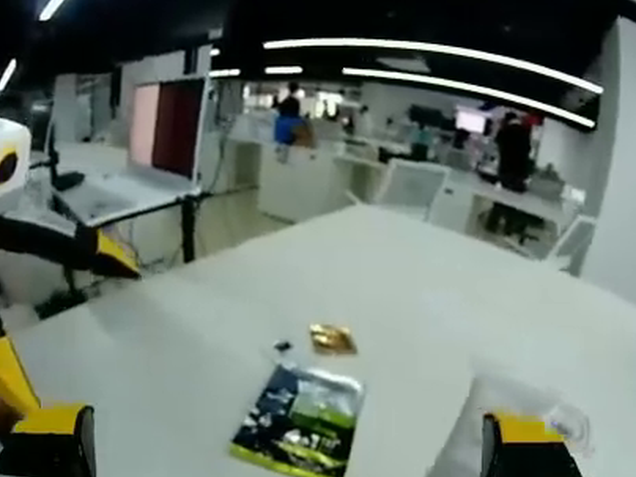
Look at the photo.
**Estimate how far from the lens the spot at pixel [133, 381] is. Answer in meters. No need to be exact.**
approximately 0.33 meters

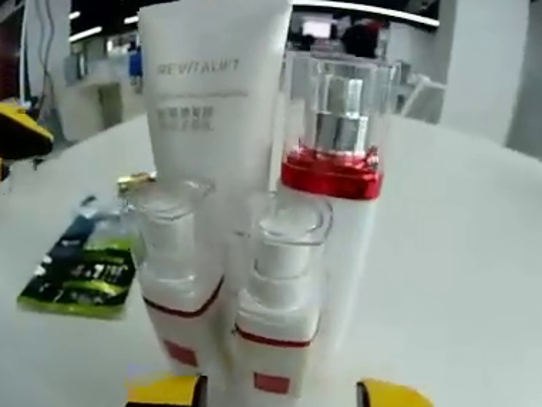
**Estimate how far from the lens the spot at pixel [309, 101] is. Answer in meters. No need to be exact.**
approximately 0.10 meters

